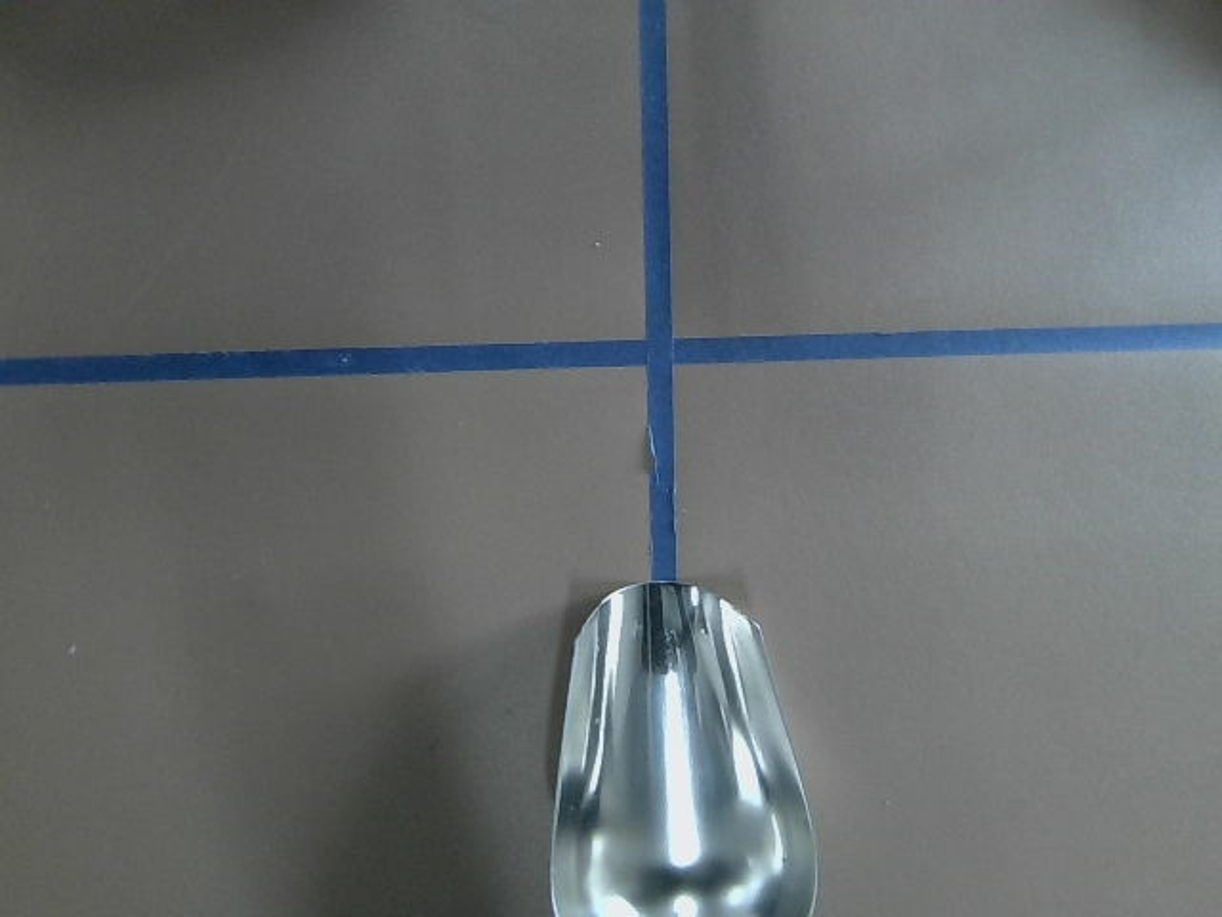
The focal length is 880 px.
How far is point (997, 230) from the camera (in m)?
0.346
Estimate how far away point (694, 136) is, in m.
0.335
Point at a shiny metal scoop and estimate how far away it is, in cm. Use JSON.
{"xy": [680, 801], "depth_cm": 32.8}
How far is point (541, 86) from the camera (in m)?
0.329
